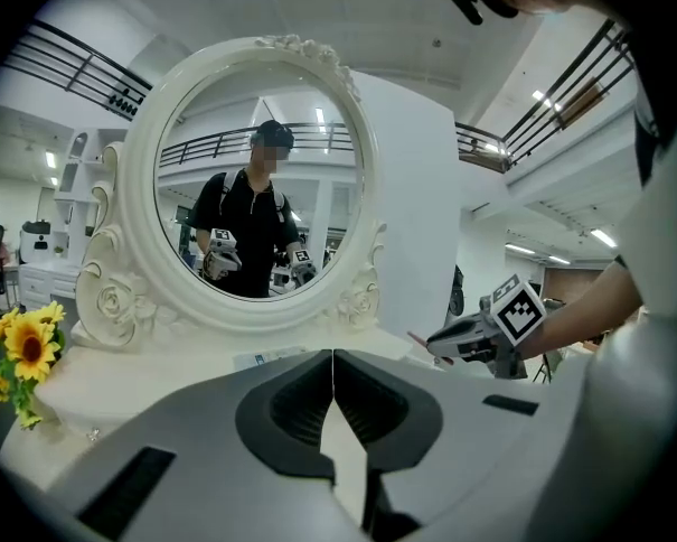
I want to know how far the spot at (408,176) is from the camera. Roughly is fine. 22 inches
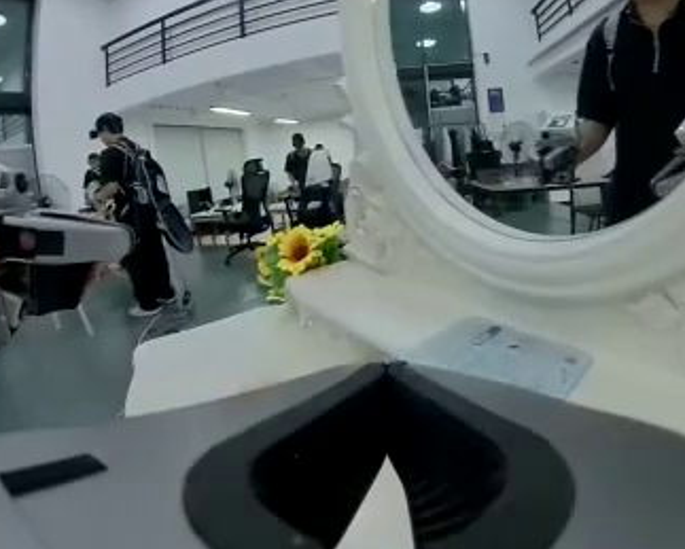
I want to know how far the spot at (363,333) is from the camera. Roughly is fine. 15 inches
